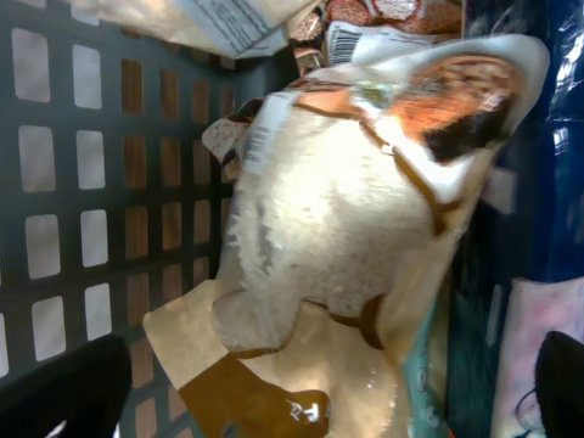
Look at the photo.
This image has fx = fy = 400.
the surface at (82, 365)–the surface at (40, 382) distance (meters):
0.01
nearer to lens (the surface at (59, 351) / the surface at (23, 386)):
surface at (23, 386)
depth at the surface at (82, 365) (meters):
0.09
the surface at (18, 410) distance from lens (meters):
0.07
